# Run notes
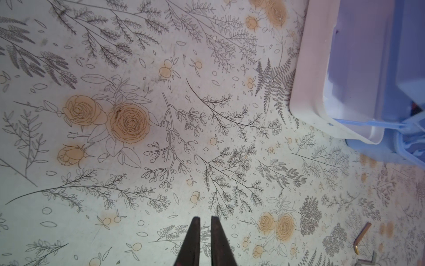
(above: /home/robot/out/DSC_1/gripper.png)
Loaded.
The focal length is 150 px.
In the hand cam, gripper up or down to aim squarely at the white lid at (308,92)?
up
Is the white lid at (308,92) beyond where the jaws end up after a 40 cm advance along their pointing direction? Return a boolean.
false
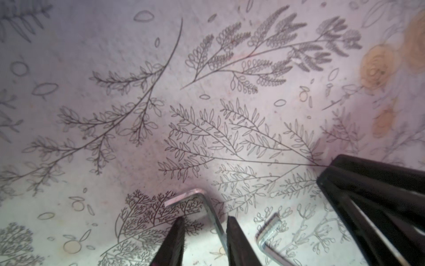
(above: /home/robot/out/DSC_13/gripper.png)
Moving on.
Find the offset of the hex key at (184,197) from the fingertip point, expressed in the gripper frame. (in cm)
left by 1.3 cm / up by 1.5 cm / forward by 0.7 cm
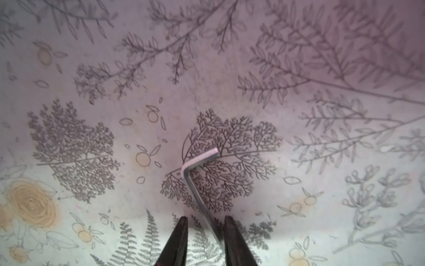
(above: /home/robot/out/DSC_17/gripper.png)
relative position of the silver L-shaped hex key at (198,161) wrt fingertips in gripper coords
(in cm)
left by 0.3 cm / up by 3.8 cm / forward by 1.0 cm
